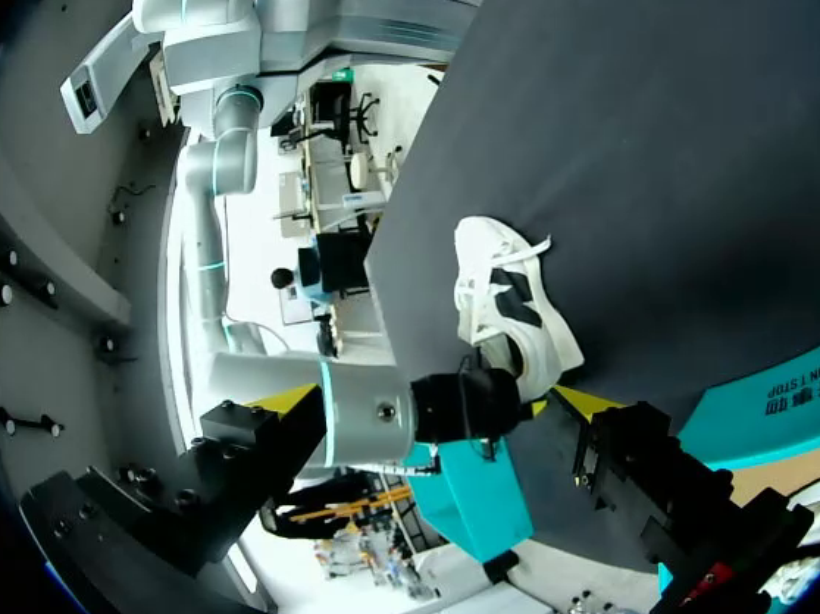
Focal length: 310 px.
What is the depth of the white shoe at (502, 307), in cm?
42.0
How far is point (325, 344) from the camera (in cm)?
294.9
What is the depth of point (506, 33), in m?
0.371
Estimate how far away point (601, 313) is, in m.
0.333
